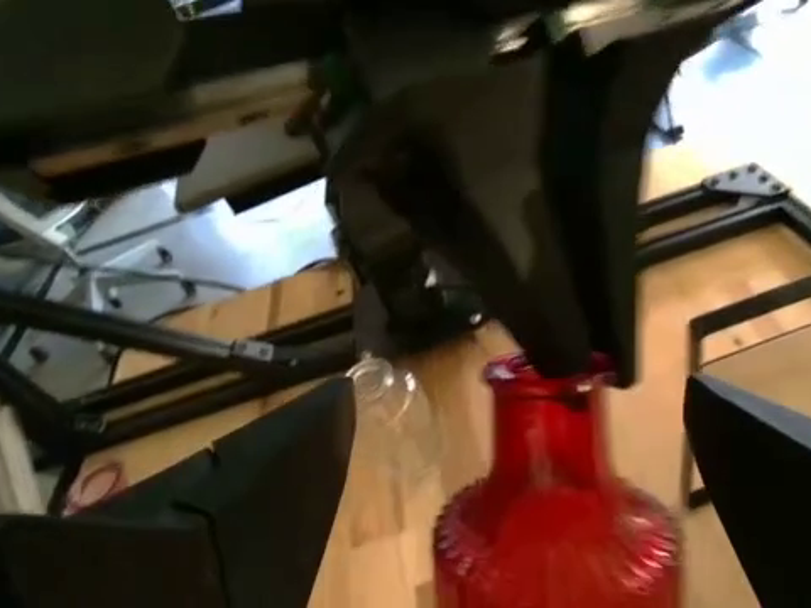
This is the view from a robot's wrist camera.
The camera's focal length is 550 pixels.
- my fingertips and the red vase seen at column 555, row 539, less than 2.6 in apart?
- Yes
